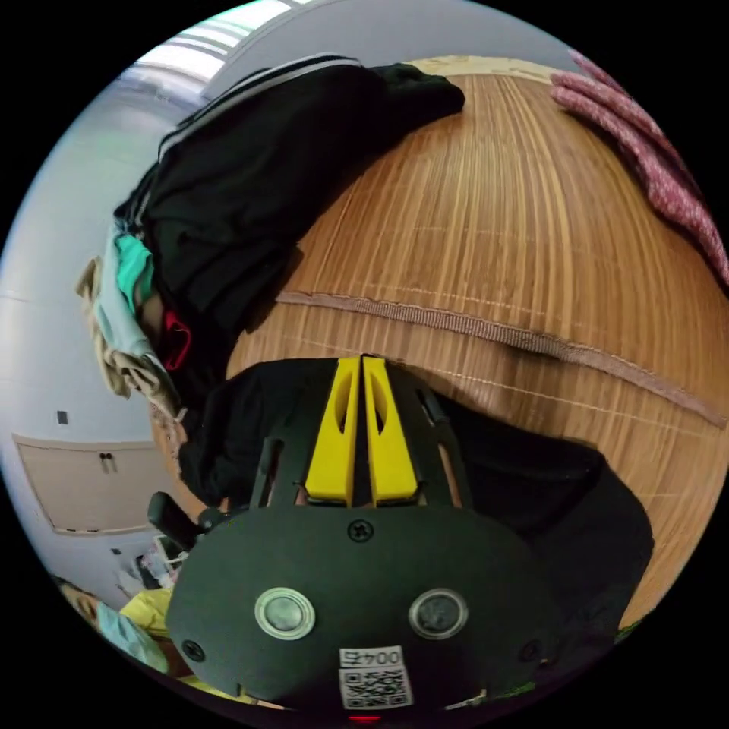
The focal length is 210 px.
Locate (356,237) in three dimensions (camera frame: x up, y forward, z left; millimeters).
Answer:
(159, 228, 6)

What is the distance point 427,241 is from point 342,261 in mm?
102

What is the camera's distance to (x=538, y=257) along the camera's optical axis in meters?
0.131

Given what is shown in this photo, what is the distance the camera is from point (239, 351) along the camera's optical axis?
0.334 meters

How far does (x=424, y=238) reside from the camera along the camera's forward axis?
18.6 cm

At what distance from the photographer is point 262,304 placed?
309 mm

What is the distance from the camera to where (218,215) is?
22.9 cm

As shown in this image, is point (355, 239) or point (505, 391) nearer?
point (505, 391)

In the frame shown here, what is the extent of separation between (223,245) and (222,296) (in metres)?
0.082

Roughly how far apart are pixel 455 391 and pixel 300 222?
0.317 meters

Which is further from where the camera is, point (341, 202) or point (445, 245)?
point (341, 202)

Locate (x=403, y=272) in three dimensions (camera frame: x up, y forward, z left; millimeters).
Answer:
(95, 193, -41)

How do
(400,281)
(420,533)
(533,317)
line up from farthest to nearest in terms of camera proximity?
(400,281) → (533,317) → (420,533)

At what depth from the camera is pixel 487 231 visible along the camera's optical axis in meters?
0.155

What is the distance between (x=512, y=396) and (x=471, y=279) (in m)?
0.102

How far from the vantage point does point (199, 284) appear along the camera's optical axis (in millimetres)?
274

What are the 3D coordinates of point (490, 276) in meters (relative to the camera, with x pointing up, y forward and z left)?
(0.080, 0.152, -0.111)

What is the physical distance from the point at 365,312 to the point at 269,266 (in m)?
0.189

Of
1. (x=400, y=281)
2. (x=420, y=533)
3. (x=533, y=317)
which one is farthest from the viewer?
(x=400, y=281)

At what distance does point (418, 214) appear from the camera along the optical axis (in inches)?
7.50

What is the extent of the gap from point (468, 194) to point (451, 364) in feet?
0.615

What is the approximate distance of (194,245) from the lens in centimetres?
24.4

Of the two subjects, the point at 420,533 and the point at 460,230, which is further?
the point at 460,230
